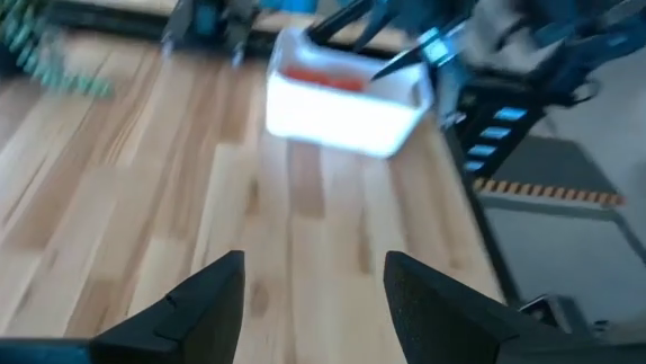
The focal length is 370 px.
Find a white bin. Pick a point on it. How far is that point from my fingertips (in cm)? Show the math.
Where the fingertips would meet: at (321, 269), depth ≈ 11.0 cm
White bin: at (365, 122), depth ≈ 44.1 cm
Ahead = object depth - fingertip depth = 44.1 - 11.0 = 33.1 cm
Right of the fingertips ≈ 8.3 cm
Down from the fingertips ≈ -12.0 cm
Total distance = √(ahead² + right² + down²) = √(33.1² + 8.3² + (-12.0)²) = 36.2 cm
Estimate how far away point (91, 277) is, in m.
0.32
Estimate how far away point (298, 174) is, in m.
0.44
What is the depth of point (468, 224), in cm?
43.4
